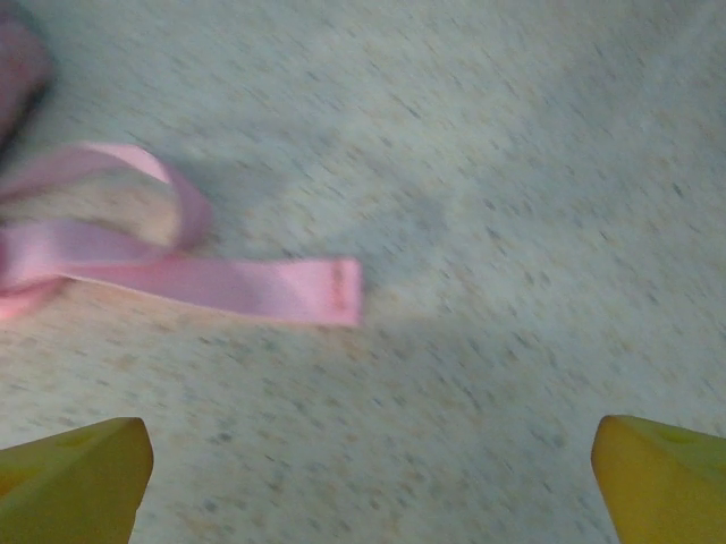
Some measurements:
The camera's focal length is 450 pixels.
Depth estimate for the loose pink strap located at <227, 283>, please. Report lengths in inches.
Maybe 6.7 inches.
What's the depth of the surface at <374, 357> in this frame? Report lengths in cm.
Roughly 16.2 centimetres.
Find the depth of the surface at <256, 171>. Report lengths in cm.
I'd estimate 20.1 centimetres.
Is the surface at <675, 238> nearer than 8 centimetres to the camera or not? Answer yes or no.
no
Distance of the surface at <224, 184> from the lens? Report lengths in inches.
Estimated at 7.7 inches.
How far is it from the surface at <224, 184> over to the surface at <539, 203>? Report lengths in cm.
Approximately 14.4 centimetres.
